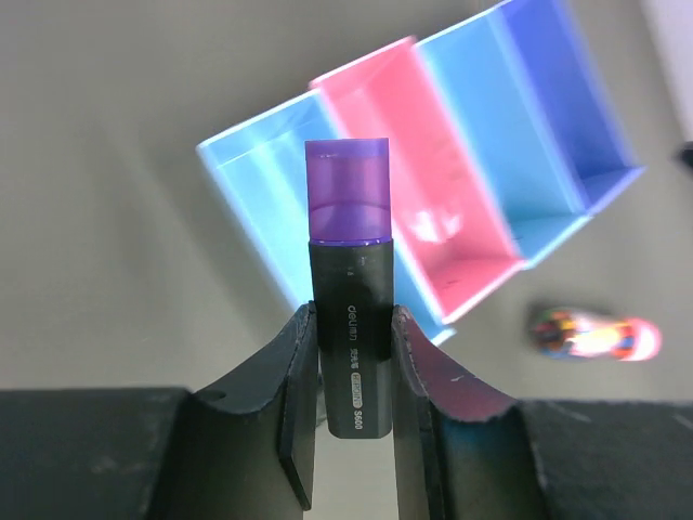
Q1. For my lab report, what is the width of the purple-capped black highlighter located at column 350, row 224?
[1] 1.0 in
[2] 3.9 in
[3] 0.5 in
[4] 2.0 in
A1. 1

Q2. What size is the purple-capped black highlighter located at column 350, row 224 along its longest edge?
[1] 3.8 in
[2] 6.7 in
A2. 1

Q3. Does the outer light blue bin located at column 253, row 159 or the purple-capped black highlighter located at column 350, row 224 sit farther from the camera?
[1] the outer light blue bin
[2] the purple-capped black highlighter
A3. 1

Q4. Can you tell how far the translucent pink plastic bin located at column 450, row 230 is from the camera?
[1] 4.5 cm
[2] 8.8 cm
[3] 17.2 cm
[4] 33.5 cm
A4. 4

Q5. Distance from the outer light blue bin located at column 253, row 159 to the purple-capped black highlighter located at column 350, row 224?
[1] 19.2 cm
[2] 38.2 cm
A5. 1

